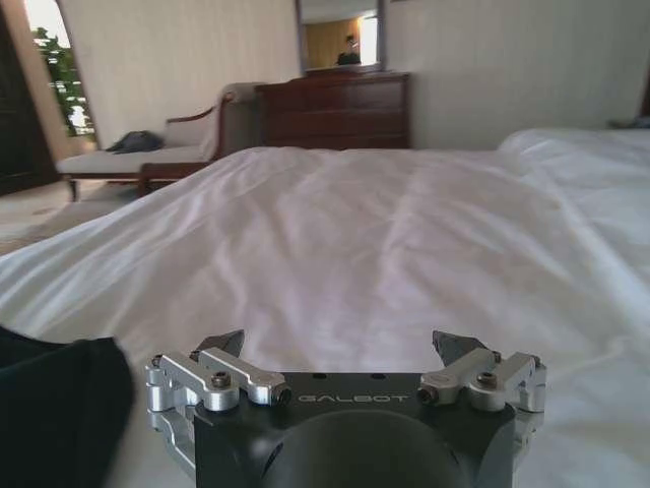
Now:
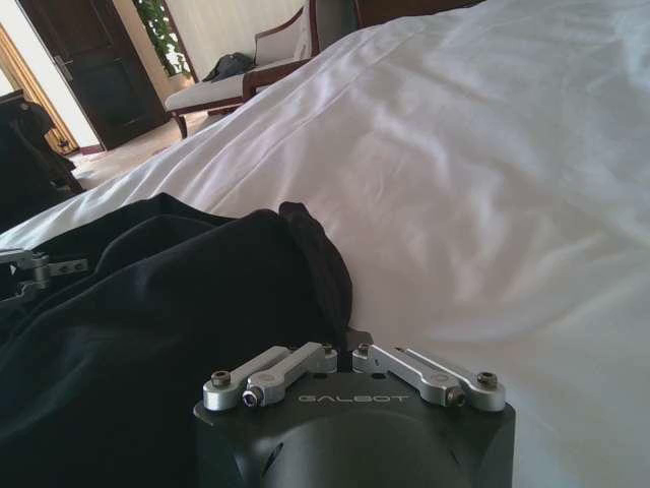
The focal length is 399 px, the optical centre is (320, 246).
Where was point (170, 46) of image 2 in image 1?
[77, 108]
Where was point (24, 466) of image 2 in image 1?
out of view
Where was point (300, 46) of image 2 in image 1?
[207, 139]
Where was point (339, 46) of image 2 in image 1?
[228, 161]
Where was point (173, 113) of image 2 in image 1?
[64, 176]
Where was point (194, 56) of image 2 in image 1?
[101, 123]
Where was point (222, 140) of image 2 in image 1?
[90, 247]
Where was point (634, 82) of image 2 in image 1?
[378, 261]
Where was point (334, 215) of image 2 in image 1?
[151, 340]
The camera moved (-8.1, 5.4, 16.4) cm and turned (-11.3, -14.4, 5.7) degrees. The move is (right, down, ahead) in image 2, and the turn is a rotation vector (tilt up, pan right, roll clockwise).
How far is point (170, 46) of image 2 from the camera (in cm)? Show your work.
In image 1: (77, 108)
Lens distortion: small
Corrected for the turn = (77, 108) rotated by (11.3, 14.4, -5.7) degrees = (170, 55)
Shift in y = 55 − 46 = 9 px, too small to triangulate
Depth by eye ≈ 465.0 cm
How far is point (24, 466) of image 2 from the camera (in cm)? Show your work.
In image 1: out of view, so can't triangulate
Depth by eye ≈ 15.3 cm
